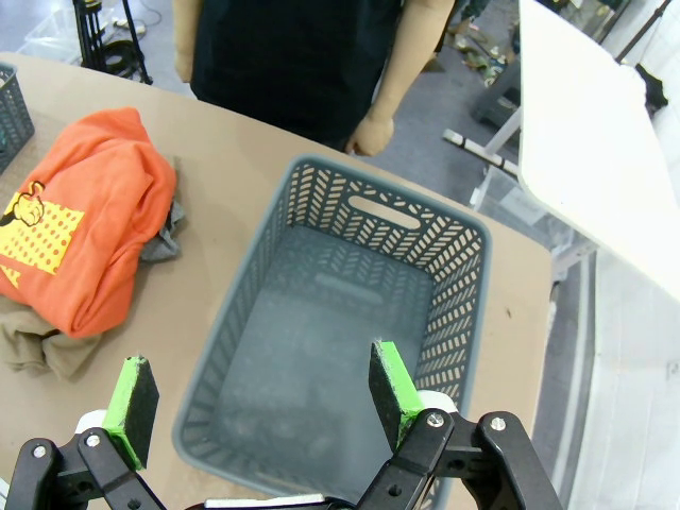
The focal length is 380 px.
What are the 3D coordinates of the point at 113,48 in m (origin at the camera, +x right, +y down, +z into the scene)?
(-1.243, -1.184, 1.640)

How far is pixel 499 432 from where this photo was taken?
0.088 metres

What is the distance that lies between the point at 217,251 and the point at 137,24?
2286mm

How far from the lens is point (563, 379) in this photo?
1.414 metres

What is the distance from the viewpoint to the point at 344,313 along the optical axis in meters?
0.442

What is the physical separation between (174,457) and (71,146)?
0.364 metres

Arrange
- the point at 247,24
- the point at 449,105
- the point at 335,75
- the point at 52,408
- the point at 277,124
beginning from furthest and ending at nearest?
the point at 449,105 → the point at 277,124 → the point at 335,75 → the point at 247,24 → the point at 52,408

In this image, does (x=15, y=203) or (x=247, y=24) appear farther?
(x=247, y=24)

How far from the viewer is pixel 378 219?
0.428 metres

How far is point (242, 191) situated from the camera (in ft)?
1.587

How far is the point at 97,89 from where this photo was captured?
20.01 inches

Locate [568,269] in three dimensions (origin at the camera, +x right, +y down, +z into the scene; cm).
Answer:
(112.1, 2.9, 166.3)

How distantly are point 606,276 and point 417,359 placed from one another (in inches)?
65.19

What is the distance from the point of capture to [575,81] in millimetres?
898

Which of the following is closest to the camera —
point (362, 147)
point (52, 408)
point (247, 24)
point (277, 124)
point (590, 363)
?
point (52, 408)

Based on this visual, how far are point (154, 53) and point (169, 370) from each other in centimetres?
203.6

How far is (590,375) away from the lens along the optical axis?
1445 mm

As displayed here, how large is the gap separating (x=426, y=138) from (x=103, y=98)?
5.208 feet

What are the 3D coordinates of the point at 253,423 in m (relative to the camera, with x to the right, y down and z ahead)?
(-0.088, 0.165, 0.371)

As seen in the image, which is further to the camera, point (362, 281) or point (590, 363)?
point (590, 363)

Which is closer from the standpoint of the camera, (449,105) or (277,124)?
(277,124)

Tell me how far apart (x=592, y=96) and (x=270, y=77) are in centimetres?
93.8

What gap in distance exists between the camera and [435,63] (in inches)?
84.29
